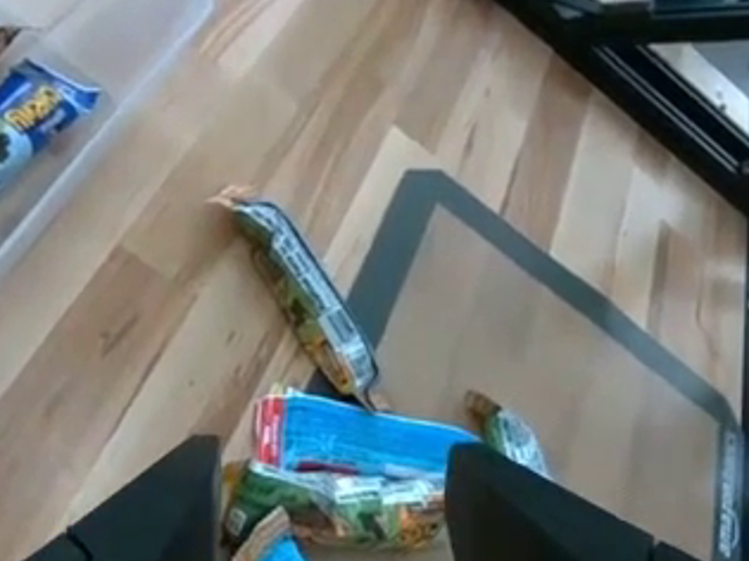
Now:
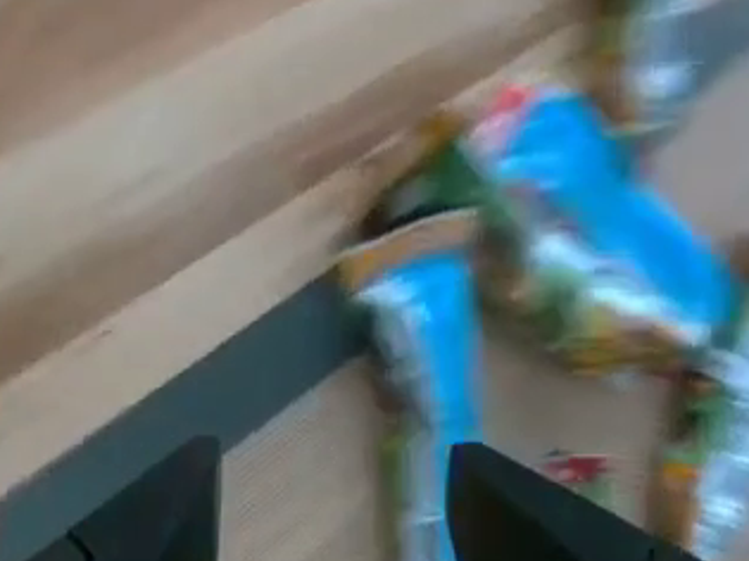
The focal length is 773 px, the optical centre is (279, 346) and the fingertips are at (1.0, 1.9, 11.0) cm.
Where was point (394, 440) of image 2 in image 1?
out of view
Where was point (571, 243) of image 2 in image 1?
[354, 479]
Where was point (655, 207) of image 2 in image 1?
[394, 421]
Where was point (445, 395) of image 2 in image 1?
out of view
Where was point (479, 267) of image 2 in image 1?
[303, 537]
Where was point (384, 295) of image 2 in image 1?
out of view
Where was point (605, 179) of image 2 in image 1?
[352, 426]
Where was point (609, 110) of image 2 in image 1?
[332, 380]
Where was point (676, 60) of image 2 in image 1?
[353, 334]
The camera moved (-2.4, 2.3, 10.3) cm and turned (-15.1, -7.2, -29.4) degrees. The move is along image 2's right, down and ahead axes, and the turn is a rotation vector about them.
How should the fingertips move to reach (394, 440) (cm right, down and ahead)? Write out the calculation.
Same point in image 1: out of view, so can't triangulate
Depth ≈ 21.3 cm
Right of the camera = (x − centre x) × depth ÷ focal length = (394 − 279) × 21.3 ÷ 773 = 3.2 cm
Down from the camera = (y − centre y) × depth ÷ focal length = (440 − 346) × 21.3 ÷ 773 = 2.6 cm
From the fingertips = (right, down, depth) − fingertips = (3.2, 2.6, 21.3) − (1.0, 1.9, 11.0) = (2.2, 0.7, 10.3) cm
Is that point where the fingertips would close? no
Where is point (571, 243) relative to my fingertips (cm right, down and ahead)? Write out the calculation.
Same point in image 1: (354, 479)
Lens distortion: small
Without the rotation = (354, 479) rotated by (15.1, 7.2, 29.4) degrees = (424, 327)
Disparity in x = 424 − 571 = -147 px
Pixels from centre = 424 − 279 = 145 px
Depth = (focal length × move right − pixels from centre × move ahead) ÷ disparity = (773 × (-2.4) − 145 × 10.3) ÷ (-147) = (-1855.2 − 1493.5) ÷ (-147) = -3348.7 ÷ (-147) = 22.8 cm
Right of the camera = (x − centre x) × depth ÷ focal length = (571 − 279) × 22.8 ÷ 773 = 8.6 cm
Down from the camera = (y − centre y) × depth ÷ focal length = (243 − 346) × 22.8 ÷ 773 = -3.0 cm
From the fingertips = (right, down, depth) − fingertips = (8.6, -3.0, 22.8) − (1.0, 1.9, 11.0) = (7.6, -4.9, 11.8) cm
Is that point where the fingertips would close? no
